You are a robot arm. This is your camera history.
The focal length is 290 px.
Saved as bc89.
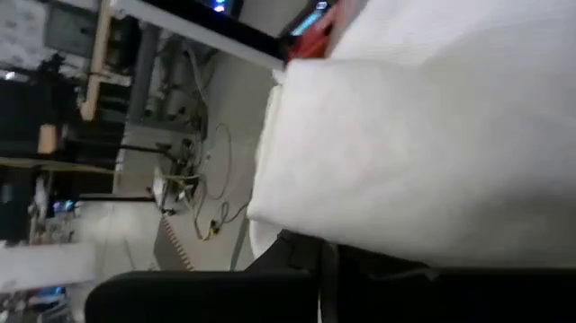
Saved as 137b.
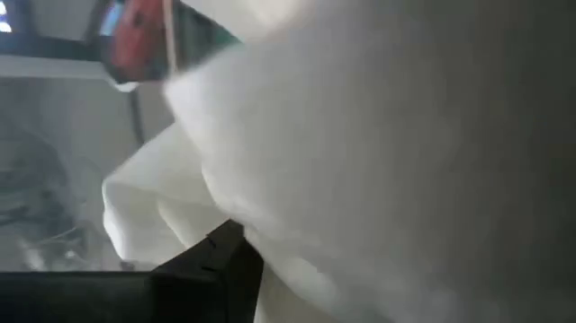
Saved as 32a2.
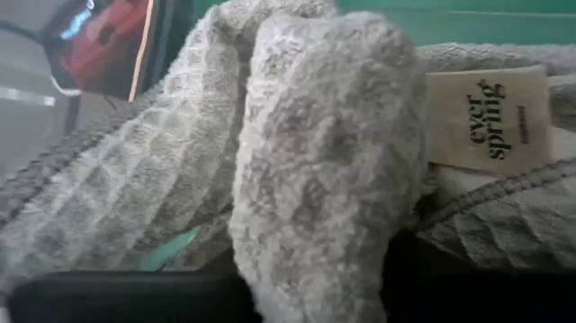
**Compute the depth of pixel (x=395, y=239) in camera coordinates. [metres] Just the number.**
0.07

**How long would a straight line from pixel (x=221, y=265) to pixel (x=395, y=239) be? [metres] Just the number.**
0.04

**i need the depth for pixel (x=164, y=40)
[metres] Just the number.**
0.20

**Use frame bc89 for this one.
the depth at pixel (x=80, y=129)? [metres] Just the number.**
2.32

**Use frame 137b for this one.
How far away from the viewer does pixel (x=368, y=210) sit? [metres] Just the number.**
0.09

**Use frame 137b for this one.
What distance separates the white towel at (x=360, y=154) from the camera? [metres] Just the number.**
0.10

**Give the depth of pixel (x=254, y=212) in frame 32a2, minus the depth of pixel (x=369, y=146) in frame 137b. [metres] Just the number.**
-0.04

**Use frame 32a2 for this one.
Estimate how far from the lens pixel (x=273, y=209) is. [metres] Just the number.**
0.06

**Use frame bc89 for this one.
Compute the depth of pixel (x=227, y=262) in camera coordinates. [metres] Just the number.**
2.02

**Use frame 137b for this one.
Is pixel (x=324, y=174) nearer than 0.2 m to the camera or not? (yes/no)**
Yes

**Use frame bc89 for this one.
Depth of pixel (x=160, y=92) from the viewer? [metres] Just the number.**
2.61

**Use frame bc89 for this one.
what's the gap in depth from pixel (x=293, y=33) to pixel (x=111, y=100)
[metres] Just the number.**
1.26

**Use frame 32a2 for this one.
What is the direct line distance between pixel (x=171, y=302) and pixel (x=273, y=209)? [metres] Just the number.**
0.03

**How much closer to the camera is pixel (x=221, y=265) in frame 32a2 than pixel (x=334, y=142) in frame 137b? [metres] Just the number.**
0.04

